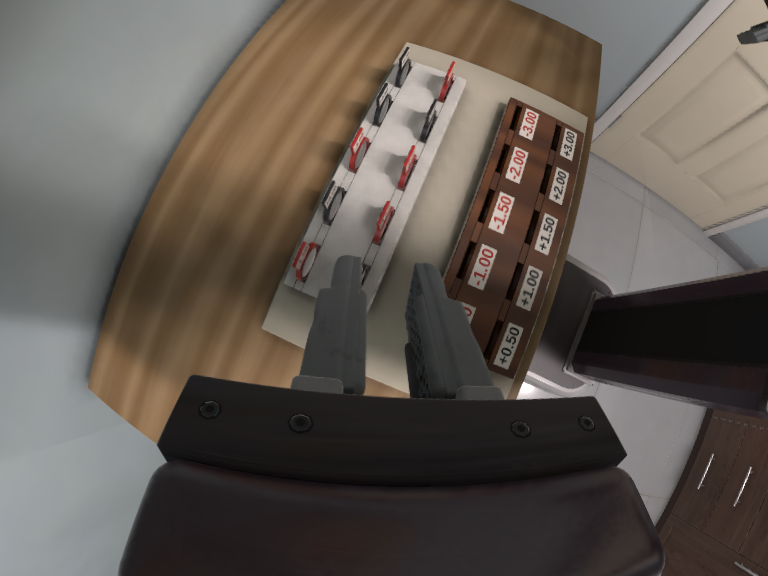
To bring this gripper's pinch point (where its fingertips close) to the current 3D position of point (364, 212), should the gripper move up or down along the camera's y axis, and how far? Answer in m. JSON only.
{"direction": "up", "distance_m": 0.072}

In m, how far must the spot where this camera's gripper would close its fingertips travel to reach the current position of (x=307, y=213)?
0.232

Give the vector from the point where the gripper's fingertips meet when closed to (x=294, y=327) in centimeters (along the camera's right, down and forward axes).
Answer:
(-9.0, 4.0, 18.1)

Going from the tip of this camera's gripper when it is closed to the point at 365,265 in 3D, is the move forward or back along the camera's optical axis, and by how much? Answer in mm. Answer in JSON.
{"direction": "forward", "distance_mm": 152}

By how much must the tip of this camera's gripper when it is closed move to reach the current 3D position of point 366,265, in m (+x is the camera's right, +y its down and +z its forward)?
(-0.016, -0.020, 0.153)

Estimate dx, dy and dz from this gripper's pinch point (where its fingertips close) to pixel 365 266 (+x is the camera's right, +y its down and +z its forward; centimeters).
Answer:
(-1.6, -1.9, 15.1)

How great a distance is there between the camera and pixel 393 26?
385 mm

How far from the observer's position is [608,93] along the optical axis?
0.874 meters

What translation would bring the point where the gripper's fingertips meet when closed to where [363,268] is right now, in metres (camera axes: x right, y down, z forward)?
(-0.018, -0.017, 0.148)

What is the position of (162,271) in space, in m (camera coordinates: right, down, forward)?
(-0.264, -0.020, 0.352)

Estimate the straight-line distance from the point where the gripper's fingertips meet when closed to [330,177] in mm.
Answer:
237

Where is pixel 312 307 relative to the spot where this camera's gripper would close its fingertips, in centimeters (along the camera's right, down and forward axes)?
(-7.1, 2.0, 18.3)

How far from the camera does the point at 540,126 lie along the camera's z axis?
0.334m

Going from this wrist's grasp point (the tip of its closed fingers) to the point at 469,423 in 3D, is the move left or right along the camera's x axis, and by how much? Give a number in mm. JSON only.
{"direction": "right", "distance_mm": 17}

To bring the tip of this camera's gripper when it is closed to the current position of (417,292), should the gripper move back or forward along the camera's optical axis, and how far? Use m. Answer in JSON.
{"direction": "back", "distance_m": 0.019}

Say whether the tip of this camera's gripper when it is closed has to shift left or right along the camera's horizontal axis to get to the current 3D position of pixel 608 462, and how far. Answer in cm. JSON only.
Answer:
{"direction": "right", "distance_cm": 4.7}

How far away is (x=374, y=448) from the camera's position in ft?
0.183

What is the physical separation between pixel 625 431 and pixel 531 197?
1334mm
